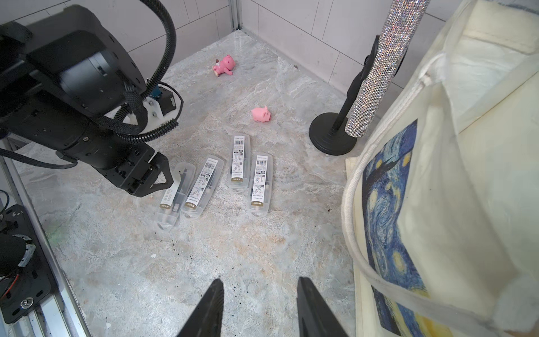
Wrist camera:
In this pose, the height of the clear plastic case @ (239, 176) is 17 mm.
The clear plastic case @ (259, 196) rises 16 mm from the tabletop.
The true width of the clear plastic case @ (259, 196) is 48 mm.
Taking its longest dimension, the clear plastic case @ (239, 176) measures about 137 mm.
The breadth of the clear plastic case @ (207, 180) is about 44 mm.
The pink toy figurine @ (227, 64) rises 39 mm from the tabletop.
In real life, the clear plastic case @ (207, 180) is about 140 mm long.
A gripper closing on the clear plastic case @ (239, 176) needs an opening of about 47 mm.
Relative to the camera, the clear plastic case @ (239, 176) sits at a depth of 407 mm.
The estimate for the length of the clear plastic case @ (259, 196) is 138 mm.
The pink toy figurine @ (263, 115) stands 26 mm high.
